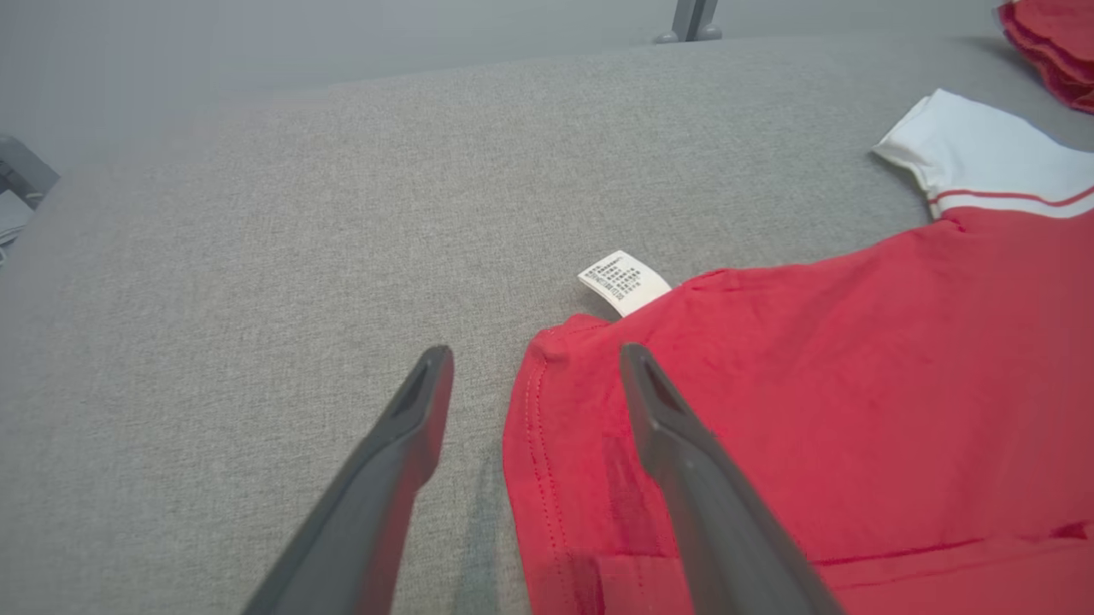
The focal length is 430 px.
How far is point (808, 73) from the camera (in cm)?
31.4
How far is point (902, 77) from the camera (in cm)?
31.2
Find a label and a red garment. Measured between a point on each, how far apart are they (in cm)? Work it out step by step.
Label: at (620, 278), depth: about 18.3 cm
Red garment: at (879, 370), depth: about 17.6 cm
Gap in the image plane: about 11.6 cm
Depth gap = 18.3 - 17.6 = 0.7 cm
Distance = sqrt(gap in the image plane^2 + depth gap^2) = sqrt(11.6^2 + 0.7^2) = 11.6 cm
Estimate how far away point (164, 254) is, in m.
0.236
